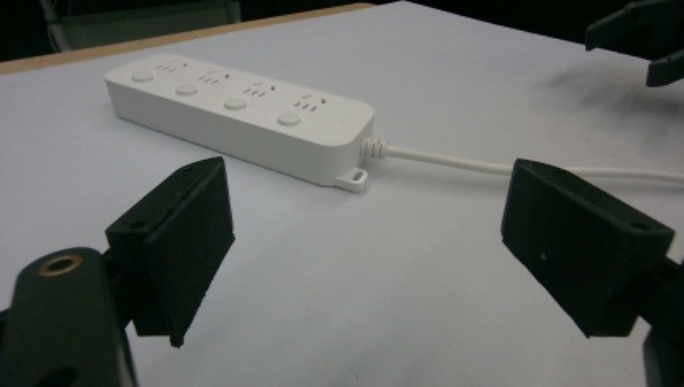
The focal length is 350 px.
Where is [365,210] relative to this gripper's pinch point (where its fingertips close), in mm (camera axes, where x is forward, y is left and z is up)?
(100, -4, -8)

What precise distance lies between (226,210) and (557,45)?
0.596 meters

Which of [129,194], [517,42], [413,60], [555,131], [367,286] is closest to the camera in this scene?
[367,286]

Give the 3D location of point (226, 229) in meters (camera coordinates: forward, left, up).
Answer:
(0.098, 0.032, -0.010)

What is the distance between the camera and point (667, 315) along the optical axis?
0.207 ft

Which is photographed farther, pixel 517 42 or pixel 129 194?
pixel 517 42

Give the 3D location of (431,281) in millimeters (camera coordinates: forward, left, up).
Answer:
(174, -44, -43)

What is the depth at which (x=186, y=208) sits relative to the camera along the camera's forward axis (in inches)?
3.05

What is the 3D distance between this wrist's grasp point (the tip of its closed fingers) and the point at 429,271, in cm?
8.4

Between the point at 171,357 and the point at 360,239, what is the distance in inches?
4.06

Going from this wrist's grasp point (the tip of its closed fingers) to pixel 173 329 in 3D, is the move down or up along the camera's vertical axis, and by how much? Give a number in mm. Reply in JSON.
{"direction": "down", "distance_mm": 27}

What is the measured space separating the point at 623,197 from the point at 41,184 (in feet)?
1.238

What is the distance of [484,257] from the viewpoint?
0.618ft

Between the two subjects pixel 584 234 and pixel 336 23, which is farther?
pixel 336 23

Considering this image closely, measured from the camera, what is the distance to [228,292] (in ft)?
0.531

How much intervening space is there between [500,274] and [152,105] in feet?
0.822

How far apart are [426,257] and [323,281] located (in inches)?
2.24

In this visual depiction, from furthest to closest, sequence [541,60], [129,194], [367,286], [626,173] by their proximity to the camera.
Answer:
[541,60], [626,173], [129,194], [367,286]

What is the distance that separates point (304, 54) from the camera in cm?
42.1

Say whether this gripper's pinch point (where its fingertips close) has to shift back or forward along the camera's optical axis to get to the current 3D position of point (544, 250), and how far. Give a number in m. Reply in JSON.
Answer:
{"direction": "back", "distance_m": 0.024}

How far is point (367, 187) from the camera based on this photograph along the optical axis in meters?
0.229

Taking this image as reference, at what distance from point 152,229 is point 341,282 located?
11.5 centimetres

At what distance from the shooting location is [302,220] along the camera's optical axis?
0.663 feet

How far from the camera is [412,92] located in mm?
354

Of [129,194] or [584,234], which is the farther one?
[129,194]

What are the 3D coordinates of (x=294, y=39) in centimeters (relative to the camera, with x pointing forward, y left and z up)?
(46.3, 6.4, 20.5)

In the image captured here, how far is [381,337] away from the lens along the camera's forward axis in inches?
5.86
